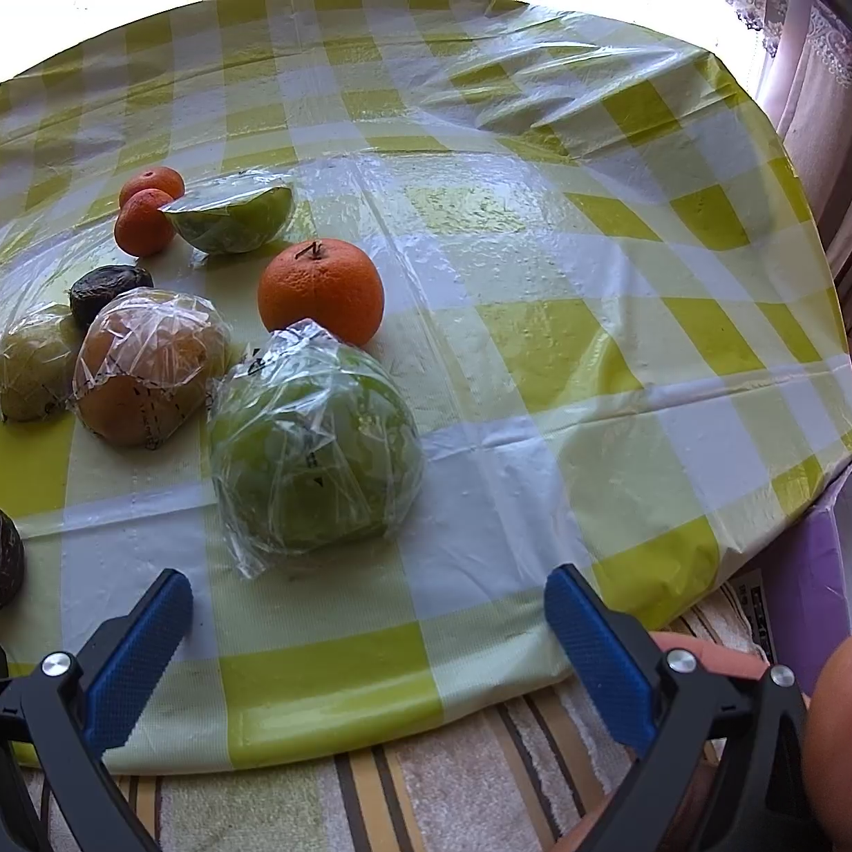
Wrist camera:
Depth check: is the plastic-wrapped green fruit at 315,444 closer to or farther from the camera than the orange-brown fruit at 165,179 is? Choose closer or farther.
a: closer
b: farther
a
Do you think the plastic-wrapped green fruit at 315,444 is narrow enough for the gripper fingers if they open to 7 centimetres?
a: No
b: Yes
b
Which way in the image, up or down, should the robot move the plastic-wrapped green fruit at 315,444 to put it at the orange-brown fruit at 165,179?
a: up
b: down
a
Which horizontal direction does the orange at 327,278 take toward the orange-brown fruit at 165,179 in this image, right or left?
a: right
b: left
b
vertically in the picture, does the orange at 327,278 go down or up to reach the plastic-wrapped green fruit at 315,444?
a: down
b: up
a
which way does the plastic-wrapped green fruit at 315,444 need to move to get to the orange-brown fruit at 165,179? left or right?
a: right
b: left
b
